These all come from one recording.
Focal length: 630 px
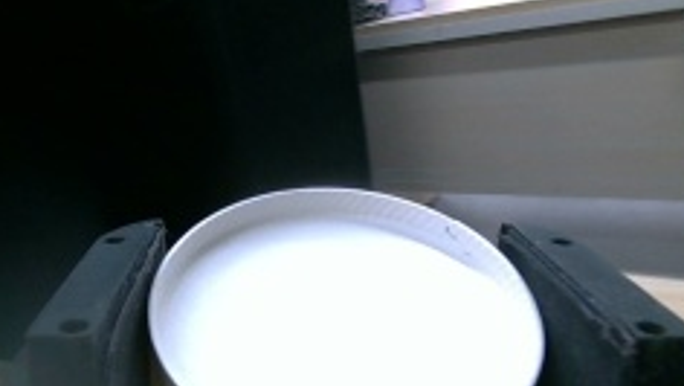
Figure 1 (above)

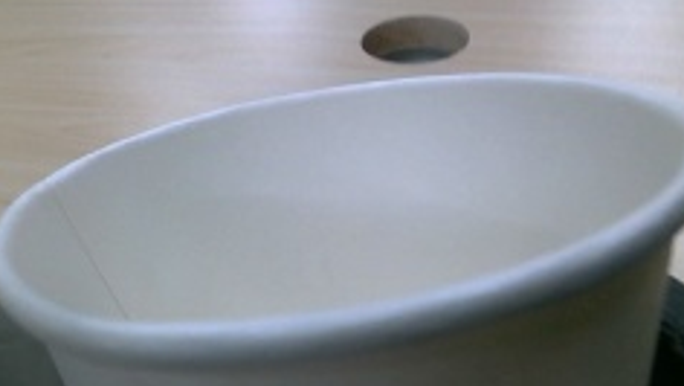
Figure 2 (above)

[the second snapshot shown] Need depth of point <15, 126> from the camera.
Depth: 0.9 ft.
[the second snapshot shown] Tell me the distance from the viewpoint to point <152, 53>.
1.0 ft.
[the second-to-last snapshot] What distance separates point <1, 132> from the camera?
It's roughly 3.9 ft from the lens.
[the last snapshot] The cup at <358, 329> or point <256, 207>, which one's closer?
The cup at <358, 329> is closest.
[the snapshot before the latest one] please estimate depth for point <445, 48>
I'd estimate 5.4 ft.
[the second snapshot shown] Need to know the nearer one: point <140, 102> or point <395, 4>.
Point <140, 102> is in front.
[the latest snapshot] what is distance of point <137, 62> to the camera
About 1.0 ft.
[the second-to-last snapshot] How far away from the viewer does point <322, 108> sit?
Its depth is about 4.9 ft.
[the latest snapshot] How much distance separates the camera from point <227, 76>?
It's about 1.0 ft away.
